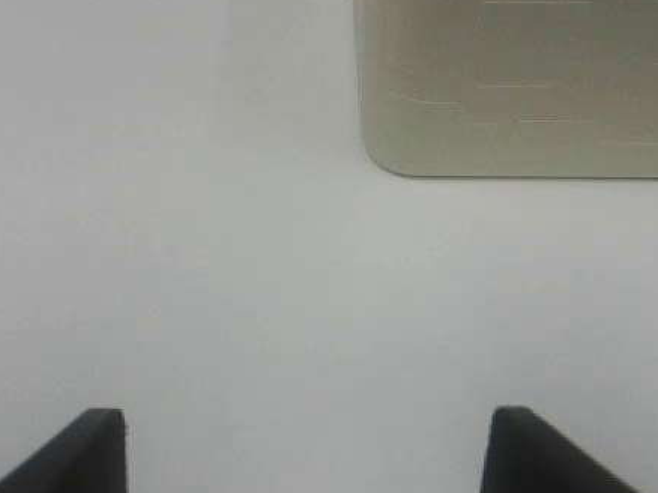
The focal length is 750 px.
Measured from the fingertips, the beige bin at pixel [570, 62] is 277 mm away.
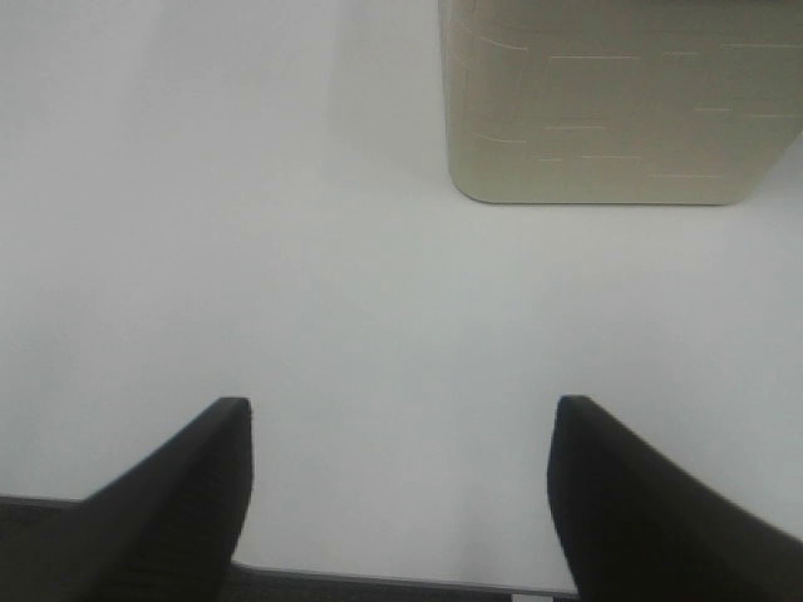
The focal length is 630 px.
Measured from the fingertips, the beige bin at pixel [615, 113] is 278 mm away.
